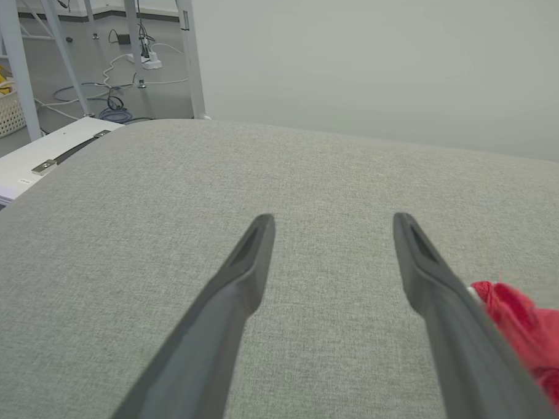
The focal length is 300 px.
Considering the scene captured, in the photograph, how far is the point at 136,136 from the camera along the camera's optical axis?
1.382ft

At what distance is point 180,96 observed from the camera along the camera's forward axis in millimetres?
1501

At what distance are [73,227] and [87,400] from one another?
15.5cm

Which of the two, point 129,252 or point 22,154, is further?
point 22,154

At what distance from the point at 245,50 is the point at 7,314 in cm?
57.3

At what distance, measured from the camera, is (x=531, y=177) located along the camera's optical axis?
352 millimetres

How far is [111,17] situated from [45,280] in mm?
3208

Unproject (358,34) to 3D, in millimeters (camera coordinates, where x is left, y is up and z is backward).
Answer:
(-150, 335, -544)

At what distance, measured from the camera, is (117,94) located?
4.865 feet

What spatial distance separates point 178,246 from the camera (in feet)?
0.85

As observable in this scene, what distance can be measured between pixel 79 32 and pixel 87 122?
6.836 feet

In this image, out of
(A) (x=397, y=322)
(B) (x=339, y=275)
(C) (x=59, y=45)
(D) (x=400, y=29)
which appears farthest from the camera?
(C) (x=59, y=45)

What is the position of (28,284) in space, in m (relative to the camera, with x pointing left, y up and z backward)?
(0.181, -0.055, -0.237)

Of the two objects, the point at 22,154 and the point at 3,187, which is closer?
the point at 3,187

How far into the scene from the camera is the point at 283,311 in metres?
0.21

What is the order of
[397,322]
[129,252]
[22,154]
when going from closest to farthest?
[397,322], [129,252], [22,154]

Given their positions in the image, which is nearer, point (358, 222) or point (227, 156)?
point (358, 222)

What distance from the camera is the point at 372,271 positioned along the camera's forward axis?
0.23 m

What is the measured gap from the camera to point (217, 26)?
0.60 metres

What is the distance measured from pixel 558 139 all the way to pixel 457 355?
798 mm

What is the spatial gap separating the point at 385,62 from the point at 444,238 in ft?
1.46

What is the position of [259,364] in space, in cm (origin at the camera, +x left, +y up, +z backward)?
(1.2, -9.6, -18.9)

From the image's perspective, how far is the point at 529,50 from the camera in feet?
1.59
